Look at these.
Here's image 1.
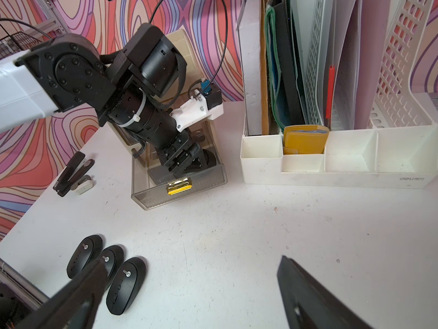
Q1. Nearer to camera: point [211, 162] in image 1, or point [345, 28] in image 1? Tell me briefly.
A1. Point [345, 28] in image 1 is closest.

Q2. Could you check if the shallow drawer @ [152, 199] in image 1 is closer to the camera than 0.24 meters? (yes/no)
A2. No

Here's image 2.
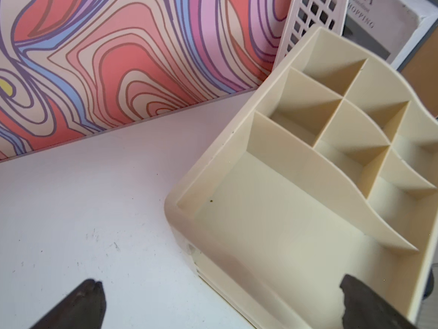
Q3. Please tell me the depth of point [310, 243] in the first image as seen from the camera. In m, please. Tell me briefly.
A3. Maybe 0.376 meters.

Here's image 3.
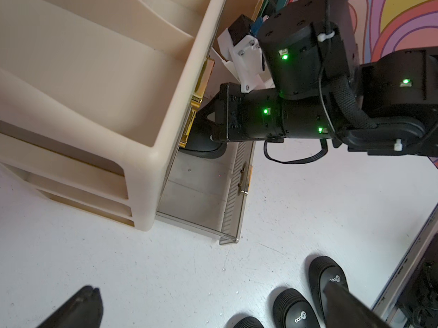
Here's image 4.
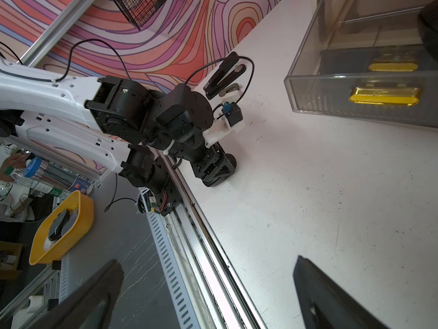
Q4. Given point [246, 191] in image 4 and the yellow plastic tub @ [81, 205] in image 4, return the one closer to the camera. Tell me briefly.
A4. I'd say point [246, 191] in image 4.

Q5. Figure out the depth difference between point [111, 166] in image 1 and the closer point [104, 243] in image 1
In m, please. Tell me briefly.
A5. Roughly 0.169 meters.

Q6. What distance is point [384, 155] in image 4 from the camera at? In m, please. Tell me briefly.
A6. 0.341 meters from the camera.

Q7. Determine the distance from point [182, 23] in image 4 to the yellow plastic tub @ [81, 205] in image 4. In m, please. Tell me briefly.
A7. Estimated: 0.671 meters.

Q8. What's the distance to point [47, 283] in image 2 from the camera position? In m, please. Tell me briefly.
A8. Roughly 0.381 meters from the viewpoint.

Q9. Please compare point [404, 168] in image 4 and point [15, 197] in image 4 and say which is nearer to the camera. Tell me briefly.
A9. Going with point [404, 168] in image 4.

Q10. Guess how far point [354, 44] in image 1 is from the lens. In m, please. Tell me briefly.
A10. It's roughly 0.316 meters from the lens.

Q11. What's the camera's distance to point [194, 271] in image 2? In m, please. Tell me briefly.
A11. Approximately 0.394 meters.

